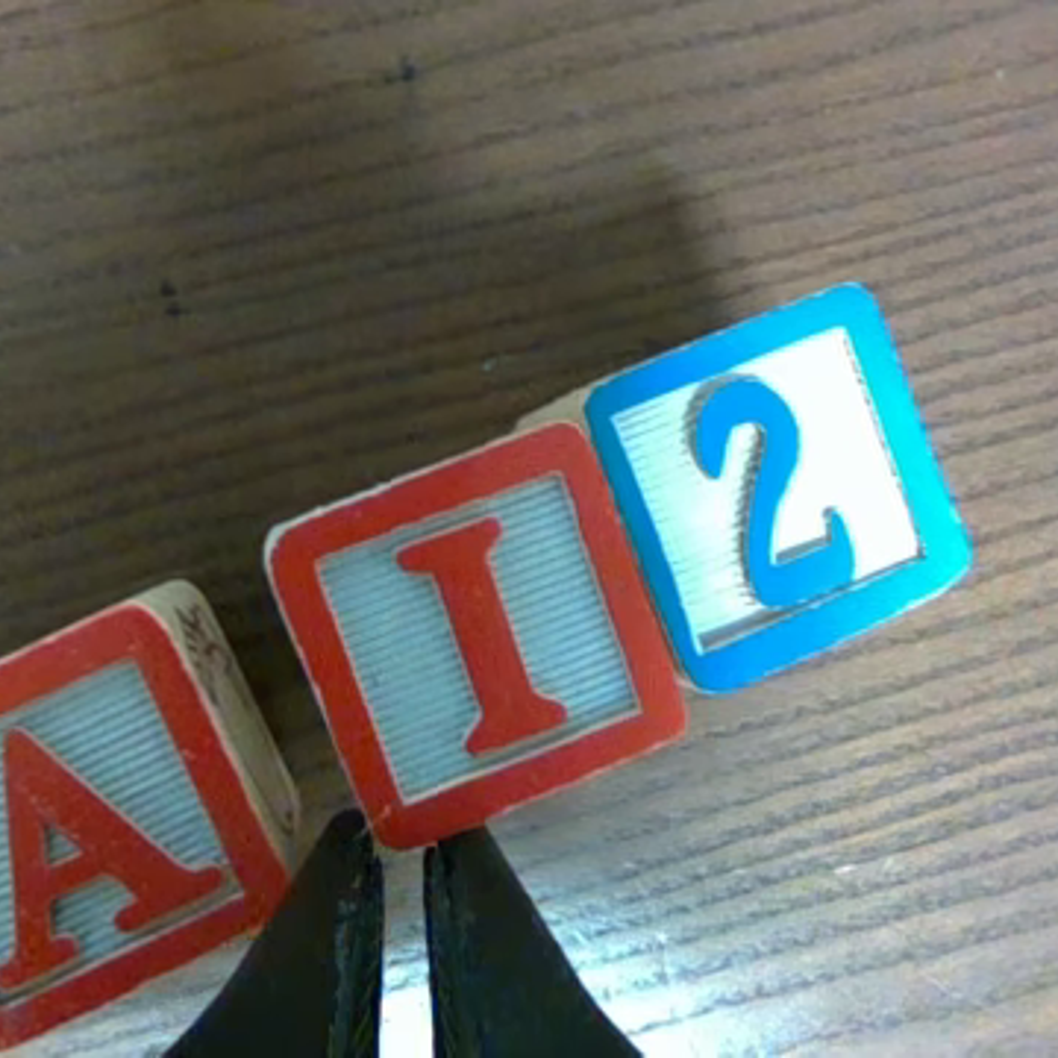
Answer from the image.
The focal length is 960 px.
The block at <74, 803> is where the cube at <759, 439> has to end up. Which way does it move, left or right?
left
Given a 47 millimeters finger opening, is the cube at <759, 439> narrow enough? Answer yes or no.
Yes
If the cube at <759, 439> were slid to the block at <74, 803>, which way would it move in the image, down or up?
down
